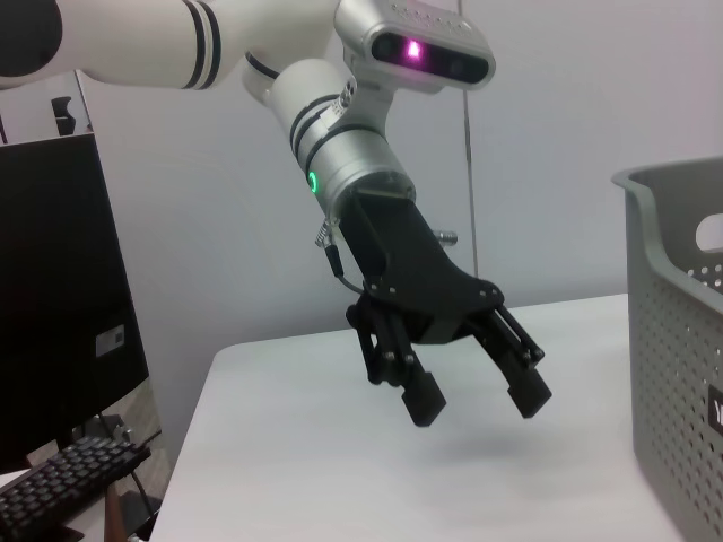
### Range to the spot at (493,168)? Roughly is fine. Tell me briefly.
28 inches.

### Range to the spot at (480,23)? Roughly is fine. Tell me briefly.
27 inches.

### Range to the spot at (279,484)? Roughly is fine. Tell me briefly.
18 inches.

### Range to the spot at (485,353)? Roughly is fine. Tell me briefly.
25 inches.

### Range to the spot at (313,410)? Roughly is fine. Tell me briefly.
22 inches.

### Range to the spot at (58,164)? Roughly is fine. Tell me briefly.
32 inches.

### depth from camera for the spot at (229,141)
Roughly is fine. Answer in a sentence.
It's 28 inches away.

